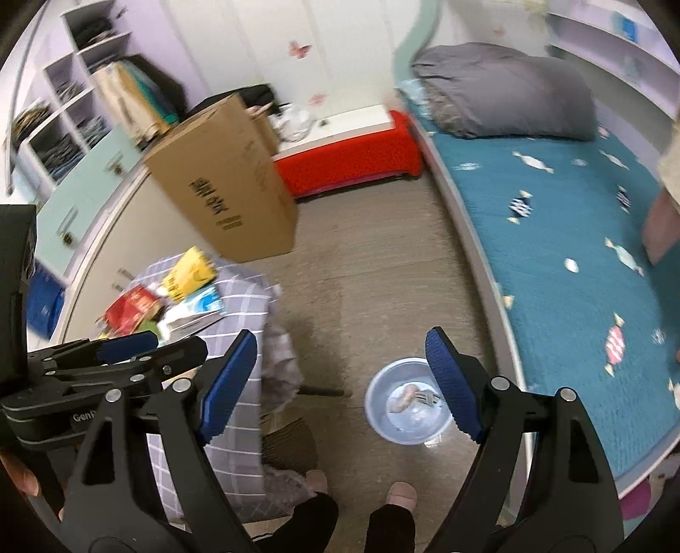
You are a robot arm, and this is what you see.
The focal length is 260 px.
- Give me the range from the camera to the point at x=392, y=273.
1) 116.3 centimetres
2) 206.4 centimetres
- 1
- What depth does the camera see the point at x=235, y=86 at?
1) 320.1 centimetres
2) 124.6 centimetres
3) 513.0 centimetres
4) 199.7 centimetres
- 2
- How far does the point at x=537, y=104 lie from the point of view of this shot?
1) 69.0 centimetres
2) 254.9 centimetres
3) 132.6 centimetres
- 1
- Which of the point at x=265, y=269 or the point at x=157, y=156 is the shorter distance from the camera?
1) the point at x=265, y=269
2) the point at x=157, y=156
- 2
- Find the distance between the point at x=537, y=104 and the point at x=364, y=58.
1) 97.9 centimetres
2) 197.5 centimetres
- 1
